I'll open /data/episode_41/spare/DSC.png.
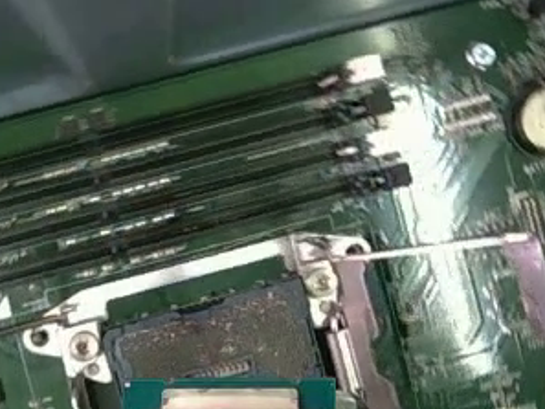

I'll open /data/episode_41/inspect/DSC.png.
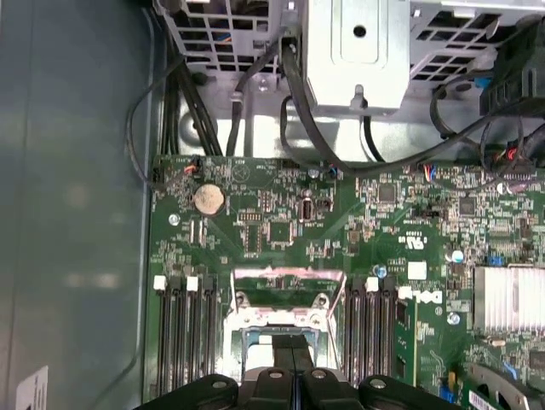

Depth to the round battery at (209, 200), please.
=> 22.6 centimeters
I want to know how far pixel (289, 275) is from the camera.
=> 23.1 centimeters
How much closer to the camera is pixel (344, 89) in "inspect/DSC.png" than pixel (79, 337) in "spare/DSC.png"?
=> 4.5 centimeters
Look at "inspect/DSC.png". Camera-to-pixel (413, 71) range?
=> 23.1 centimeters
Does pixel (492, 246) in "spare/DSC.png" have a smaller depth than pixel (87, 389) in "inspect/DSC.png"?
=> no
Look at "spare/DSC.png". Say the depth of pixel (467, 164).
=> 22.3 centimeters
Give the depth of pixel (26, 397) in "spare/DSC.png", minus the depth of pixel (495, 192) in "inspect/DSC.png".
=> -3.6 centimeters
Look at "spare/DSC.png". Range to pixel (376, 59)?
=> 20.1 centimeters
